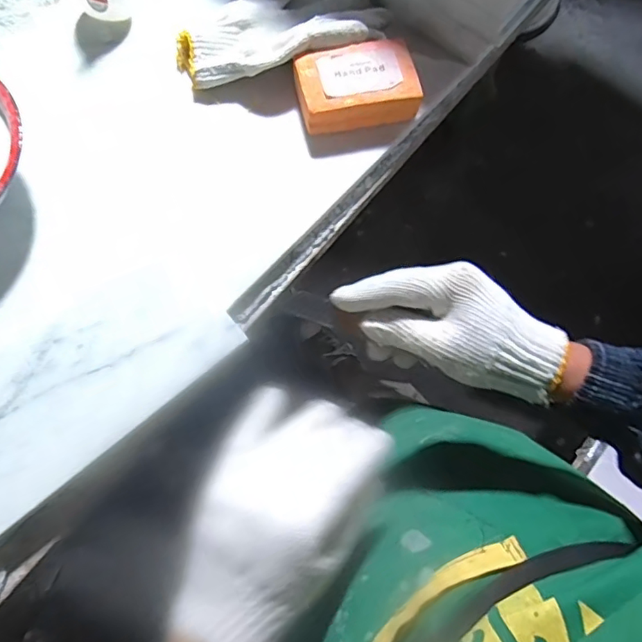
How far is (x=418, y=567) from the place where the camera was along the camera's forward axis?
30.4 centimetres

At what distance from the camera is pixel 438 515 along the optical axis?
1.142ft

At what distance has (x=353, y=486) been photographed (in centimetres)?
29.8

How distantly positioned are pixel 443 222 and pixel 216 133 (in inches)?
38.42

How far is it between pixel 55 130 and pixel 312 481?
340mm

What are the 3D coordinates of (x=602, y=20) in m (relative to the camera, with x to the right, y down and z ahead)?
(0.832, -0.887, 1.525)

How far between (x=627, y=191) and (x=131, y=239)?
140.9cm

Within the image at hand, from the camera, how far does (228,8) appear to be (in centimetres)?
43.9

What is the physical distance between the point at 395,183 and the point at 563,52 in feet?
2.254

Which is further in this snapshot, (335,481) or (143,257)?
(143,257)

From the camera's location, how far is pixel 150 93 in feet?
1.400

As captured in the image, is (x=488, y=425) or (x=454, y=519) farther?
(x=488, y=425)

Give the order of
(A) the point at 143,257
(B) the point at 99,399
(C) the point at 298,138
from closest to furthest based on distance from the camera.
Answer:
(B) the point at 99,399
(A) the point at 143,257
(C) the point at 298,138

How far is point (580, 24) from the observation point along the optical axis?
150.9 centimetres

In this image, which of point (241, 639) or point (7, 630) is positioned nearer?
point (241, 639)

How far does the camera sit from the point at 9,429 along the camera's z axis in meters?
0.330

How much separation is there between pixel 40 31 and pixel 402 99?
1.041 feet

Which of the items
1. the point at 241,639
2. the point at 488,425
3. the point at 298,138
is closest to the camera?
the point at 241,639

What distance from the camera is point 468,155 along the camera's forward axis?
1.317 m

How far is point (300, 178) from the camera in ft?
1.345

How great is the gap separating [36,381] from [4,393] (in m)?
0.021

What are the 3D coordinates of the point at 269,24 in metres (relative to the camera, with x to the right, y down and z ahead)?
(-0.043, -0.252, 0.440)

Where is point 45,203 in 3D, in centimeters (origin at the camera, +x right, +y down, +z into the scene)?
(-21.0, -8.9, 39.2)
